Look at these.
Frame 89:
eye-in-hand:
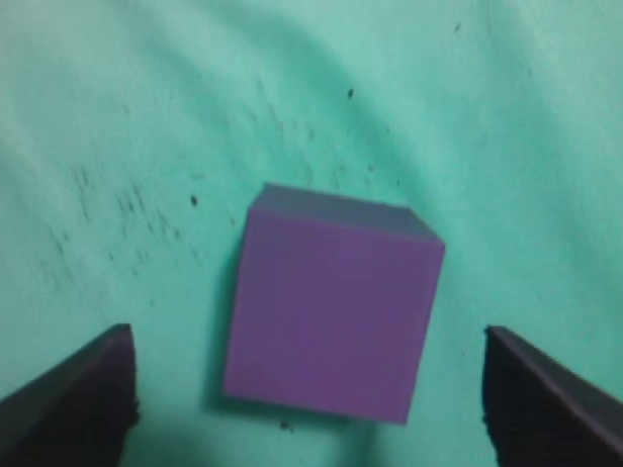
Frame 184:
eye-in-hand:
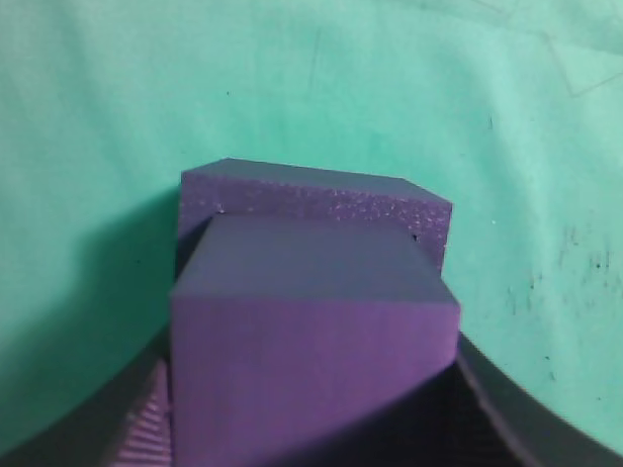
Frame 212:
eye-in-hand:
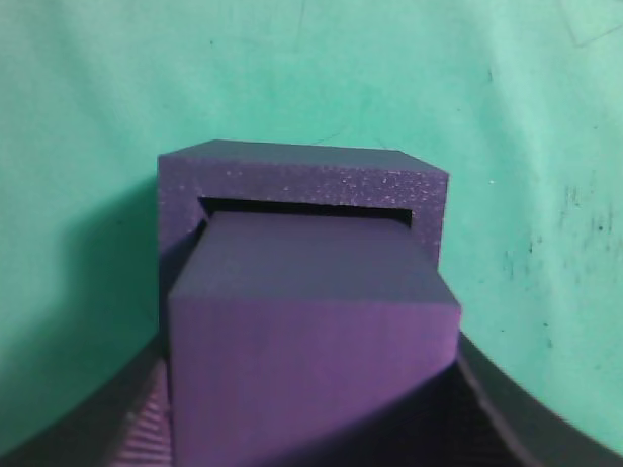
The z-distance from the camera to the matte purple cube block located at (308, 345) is three inches.
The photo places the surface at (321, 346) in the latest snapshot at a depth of three inches.
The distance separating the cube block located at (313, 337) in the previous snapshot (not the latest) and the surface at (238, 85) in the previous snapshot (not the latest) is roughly six inches.
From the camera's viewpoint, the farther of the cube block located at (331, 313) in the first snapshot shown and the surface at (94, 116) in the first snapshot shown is the surface at (94, 116) in the first snapshot shown.
